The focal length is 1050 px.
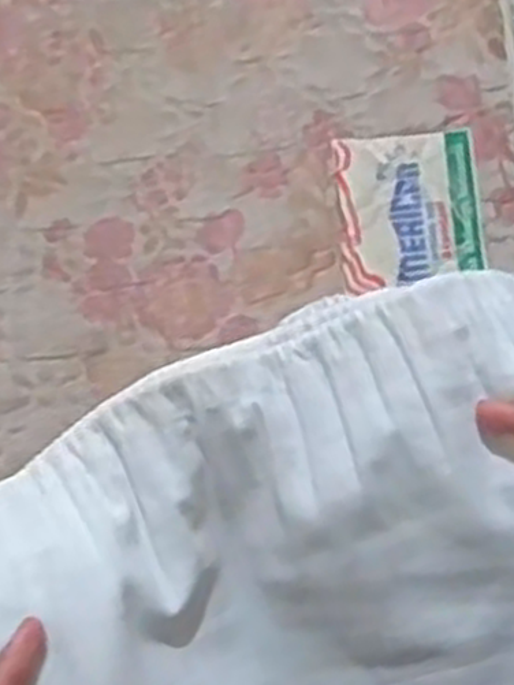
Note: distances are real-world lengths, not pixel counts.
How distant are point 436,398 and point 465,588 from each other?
7.7 cm

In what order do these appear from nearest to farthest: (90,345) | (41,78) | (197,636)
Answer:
(197,636), (90,345), (41,78)

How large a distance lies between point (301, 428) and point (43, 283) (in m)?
0.659

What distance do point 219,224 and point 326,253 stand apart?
0.111m

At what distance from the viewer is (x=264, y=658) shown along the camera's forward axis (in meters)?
0.434

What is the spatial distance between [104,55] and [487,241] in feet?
1.495

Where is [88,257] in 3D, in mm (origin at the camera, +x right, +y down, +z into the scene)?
(-167, -84, 1039)

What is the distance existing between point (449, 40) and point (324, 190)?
219 mm

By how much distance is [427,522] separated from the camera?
0.409 m

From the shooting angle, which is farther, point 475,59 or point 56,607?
point 475,59

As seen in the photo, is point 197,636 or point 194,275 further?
point 194,275

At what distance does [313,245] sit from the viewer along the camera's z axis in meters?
1.036

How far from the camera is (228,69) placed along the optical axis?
3.659 ft

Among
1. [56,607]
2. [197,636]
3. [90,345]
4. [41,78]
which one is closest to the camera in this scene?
[56,607]

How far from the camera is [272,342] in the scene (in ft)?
1.434

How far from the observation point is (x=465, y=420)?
405 mm

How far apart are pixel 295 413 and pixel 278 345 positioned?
0.029 metres

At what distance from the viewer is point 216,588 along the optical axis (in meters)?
0.433

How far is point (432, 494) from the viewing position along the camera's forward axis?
1.332ft

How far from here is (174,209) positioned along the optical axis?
1058 millimetres

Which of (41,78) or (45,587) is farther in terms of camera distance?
(41,78)

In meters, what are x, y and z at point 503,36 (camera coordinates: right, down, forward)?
(0.262, -0.325, 1.109)

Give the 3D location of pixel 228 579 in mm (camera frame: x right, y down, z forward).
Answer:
(-12, 99, 437)
